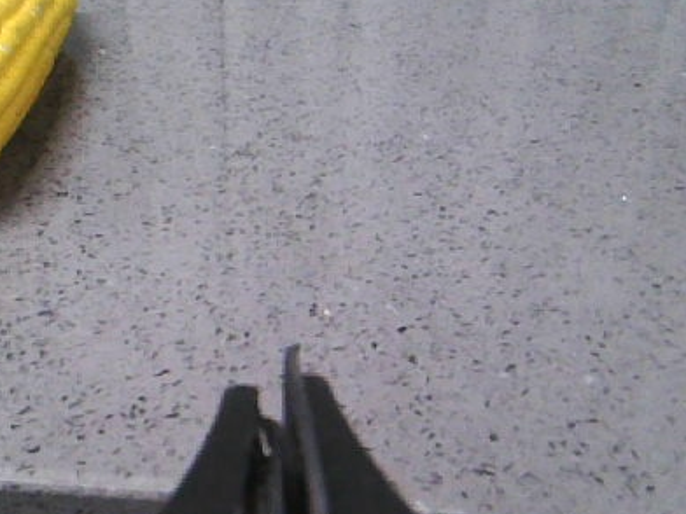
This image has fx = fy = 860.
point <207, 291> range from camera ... 23.7 cm.
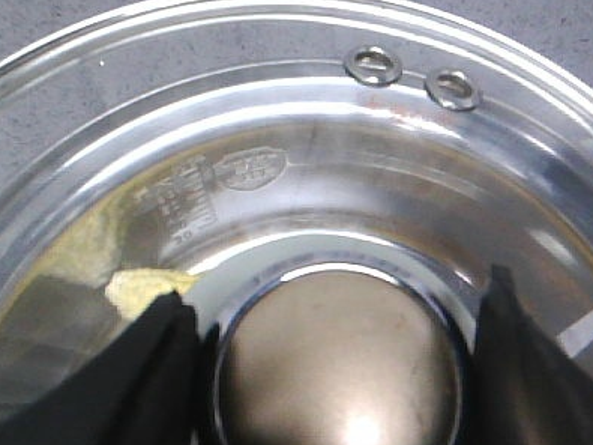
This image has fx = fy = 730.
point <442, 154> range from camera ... 17.6 cm.
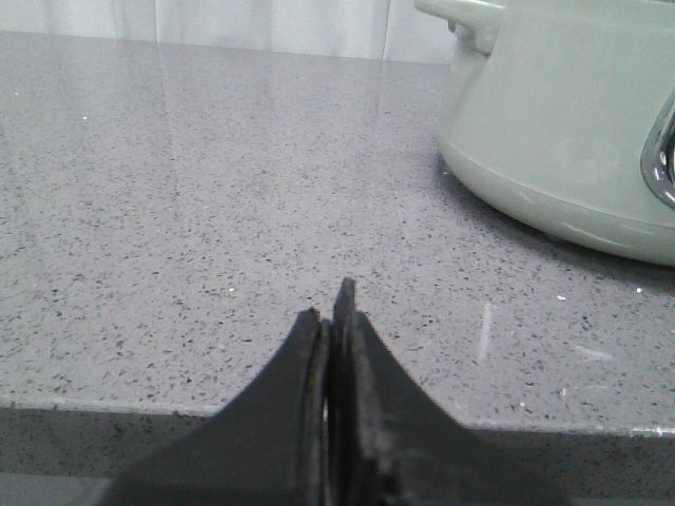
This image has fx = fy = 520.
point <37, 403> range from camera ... 17.9 cm.
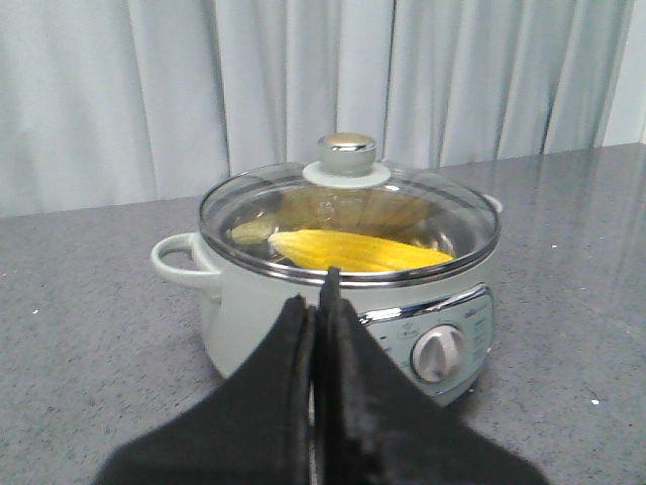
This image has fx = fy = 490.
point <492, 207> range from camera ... 39.8 cm.
